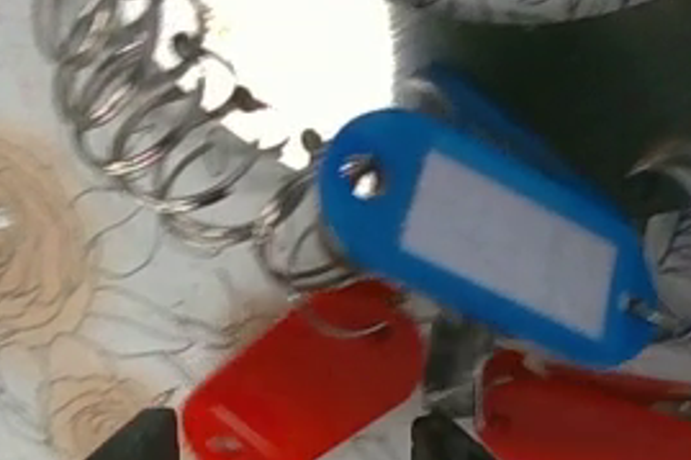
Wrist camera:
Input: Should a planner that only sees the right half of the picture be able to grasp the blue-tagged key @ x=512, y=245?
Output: yes
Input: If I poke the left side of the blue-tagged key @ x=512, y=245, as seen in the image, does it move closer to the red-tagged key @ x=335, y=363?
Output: no
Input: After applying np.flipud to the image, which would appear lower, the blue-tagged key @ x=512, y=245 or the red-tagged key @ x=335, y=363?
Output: the blue-tagged key
